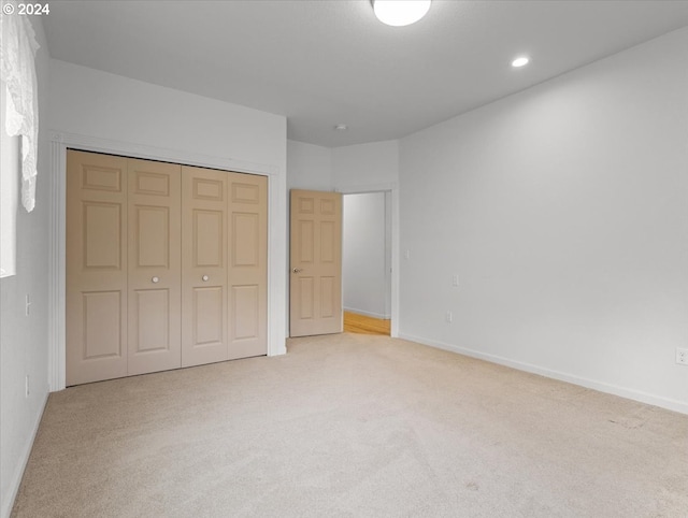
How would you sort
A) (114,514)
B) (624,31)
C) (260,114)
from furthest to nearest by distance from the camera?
(260,114), (624,31), (114,514)

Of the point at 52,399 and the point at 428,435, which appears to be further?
the point at 52,399

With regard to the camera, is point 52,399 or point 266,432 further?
point 52,399

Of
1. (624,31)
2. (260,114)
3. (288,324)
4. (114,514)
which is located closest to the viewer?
(114,514)

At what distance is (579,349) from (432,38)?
2.77 m

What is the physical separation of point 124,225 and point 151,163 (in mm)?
614

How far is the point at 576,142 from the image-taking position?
3.11 metres

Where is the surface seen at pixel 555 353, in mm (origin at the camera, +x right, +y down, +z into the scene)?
(1892, 843, 3270)

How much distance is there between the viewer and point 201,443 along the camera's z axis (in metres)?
2.13

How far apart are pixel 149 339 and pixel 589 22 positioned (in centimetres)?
425

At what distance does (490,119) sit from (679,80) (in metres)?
1.51

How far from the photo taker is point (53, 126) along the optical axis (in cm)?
290

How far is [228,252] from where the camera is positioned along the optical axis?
3781mm

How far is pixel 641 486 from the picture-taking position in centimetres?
175

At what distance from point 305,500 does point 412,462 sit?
61 centimetres

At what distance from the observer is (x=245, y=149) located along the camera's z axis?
3861 millimetres

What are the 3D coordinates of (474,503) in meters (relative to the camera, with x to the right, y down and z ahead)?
(0.58, 1.09, 1.62)

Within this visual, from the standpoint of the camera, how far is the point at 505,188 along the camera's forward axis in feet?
12.1

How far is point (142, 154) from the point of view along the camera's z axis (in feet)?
10.8

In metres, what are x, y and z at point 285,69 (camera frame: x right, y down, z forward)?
(-0.50, -1.60, 3.09)

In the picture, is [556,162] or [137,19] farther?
[556,162]

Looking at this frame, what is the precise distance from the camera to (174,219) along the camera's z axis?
11.4 feet

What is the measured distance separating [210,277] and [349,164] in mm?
2621
